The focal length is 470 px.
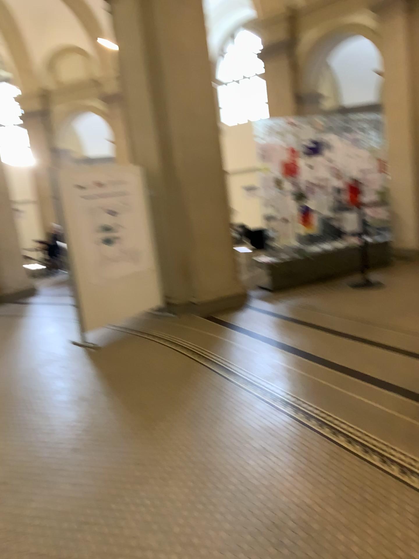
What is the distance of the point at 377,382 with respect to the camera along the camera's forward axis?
10.9ft

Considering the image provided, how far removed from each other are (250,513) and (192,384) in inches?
63.8

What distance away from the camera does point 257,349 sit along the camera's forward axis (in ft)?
14.0

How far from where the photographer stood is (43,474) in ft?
8.87

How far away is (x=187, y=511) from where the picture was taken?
223 centimetres

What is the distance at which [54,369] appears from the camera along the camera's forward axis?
4.49 metres

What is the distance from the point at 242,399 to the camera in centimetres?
334

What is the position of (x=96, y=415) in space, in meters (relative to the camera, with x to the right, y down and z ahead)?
(-0.83, 0.99, 3.38)

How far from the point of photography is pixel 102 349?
4930mm

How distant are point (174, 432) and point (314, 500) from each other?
3.51 ft

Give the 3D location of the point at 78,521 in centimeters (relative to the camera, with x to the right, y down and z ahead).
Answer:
(-64, 118, 225)

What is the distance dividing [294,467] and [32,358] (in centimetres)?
338

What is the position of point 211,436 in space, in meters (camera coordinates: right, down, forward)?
(0.01, 0.98, 2.87)

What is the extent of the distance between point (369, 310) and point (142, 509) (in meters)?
3.42

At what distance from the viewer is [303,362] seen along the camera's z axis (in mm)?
3863

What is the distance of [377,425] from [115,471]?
1532 millimetres

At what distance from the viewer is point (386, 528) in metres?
1.96
